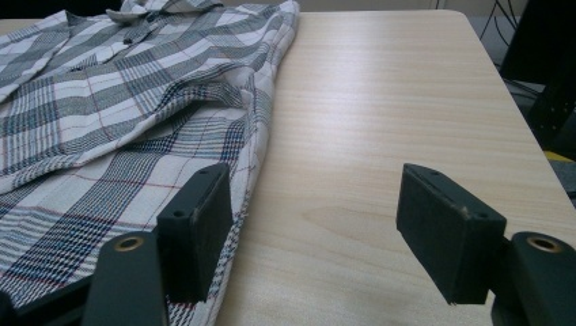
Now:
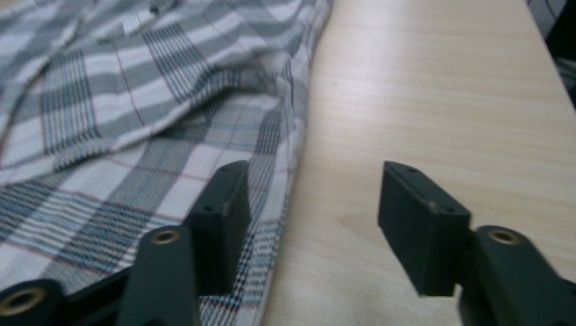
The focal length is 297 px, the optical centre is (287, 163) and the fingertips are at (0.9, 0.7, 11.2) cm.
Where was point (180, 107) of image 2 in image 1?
[146, 121]
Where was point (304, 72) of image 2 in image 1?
[268, 84]
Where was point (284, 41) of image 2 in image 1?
[250, 59]
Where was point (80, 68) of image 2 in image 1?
[49, 93]
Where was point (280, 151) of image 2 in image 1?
[242, 153]
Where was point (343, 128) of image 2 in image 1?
[306, 133]
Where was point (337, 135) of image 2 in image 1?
[301, 139]
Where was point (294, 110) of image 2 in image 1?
[256, 116]
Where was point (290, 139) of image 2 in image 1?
[251, 141]
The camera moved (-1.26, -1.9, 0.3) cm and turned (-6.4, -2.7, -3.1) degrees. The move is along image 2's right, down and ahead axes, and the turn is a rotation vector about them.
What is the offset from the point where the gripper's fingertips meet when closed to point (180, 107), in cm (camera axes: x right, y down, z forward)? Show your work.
Same point in image 1: (146, 121)
Lens distortion: small
With the camera's turn undone = (146, 121) rotated by (6.4, 2.7, 3.1) degrees = (163, 80)
Shift in y = 80 − 107 = -27 px
Pixels from centre = 80 − 163 = -83 px
Depth = (focal length × move down − pixels from centre × move ahead) / shift = (297 × (-1.9) − (-83) × 0.3) / (-27) = (-564.3 − (-24.9)) / (-27) = -539.4 / (-27) = 20.0 cm
Right of the camera = (x − centre x) × depth / focal length = (180 − 287) × 20.0 / 297 = -7.2 cm
Down from the camera = (y − centre y) × depth / focal length = (107 − 163) × 20.0 / 297 = -3.8 cm
Offset = (right, down, depth) − fingertips = (-7.2, -3.8, 20.0) − (0.9, 0.7, 11.2) = (-8.1, -4.5, 8.8) cm
Between the fingers? no
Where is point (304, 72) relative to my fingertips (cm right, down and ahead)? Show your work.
Same point in image 1: (268, 84)
Lens distortion: small
With the camera's turn undone = (268, 84) rotated by (6.4, 2.7, 3.1) degrees = (287, 47)
Shift in y = 47 − 72 = -25 px
Pixels from centre = 47 − 163 = -116 px
Depth = (focal length × move down − pixels from centre × move ahead) / shift = (297 × (-1.9) − (-116) × 0.3) / (-25) = (-564.3 − (-34.8)) / (-25) = -529.5 / (-25) = 21.2 cm
Right of the camera = (x − centre x) × depth / focal length = (304 − 287) × 21.2 / 297 = 1.2 cm
Down from the camera = (y − centre y) × depth / focal length = (72 − 163) × 21.2 / 297 = -6.5 cm
Offset = (right, down, depth) − fingertips = (1.2, -6.5, 21.2) − (0.9, 0.7, 11.2) = (0.3, -7.2, 10.0) cm
Between the fingers? no
